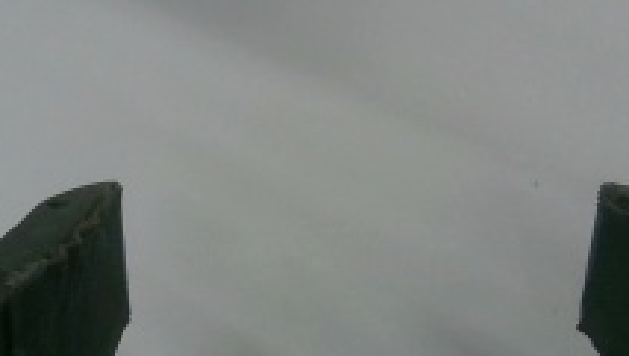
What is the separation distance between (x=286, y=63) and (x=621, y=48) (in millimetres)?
88

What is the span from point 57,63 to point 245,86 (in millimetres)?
50

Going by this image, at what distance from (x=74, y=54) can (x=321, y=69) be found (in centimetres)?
6.5

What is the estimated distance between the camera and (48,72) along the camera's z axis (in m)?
0.16

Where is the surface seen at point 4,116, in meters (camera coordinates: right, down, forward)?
(-0.076, -0.015, 0.154)

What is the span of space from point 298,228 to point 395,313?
27 millimetres

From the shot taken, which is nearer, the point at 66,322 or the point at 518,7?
the point at 66,322

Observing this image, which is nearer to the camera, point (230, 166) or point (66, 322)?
point (66, 322)

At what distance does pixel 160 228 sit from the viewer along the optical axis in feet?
0.45

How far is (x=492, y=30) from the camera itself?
0.17m

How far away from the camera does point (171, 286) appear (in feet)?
0.43

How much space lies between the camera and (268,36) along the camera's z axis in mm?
169

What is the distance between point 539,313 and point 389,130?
0.172 feet

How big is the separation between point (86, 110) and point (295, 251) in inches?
2.54

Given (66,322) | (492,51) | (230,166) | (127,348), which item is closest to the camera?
(66,322)

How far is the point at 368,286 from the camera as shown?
0.432 ft

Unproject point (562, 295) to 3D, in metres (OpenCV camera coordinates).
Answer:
(0.050, 0.024, 0.131)

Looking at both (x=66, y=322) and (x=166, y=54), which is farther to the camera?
(x=166, y=54)

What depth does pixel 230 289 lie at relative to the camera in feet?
0.43

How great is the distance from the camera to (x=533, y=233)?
0.14m

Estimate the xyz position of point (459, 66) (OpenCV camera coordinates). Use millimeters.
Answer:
(37, -29, 164)

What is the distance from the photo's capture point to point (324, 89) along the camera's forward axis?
160 mm

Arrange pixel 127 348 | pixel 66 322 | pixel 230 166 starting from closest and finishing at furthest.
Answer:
pixel 66 322
pixel 127 348
pixel 230 166
